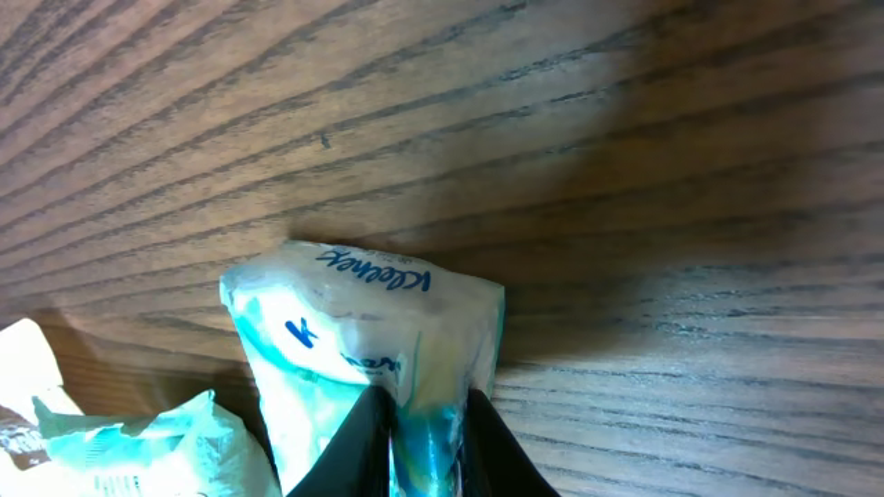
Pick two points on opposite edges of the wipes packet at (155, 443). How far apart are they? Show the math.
True size ≈ 6.4 cm
Edge pixels: (46, 443), (256, 443)
Size in the image = 256 - 46 = 210 px
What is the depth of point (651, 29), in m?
0.062
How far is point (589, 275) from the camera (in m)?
0.082
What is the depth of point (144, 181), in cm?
11.5
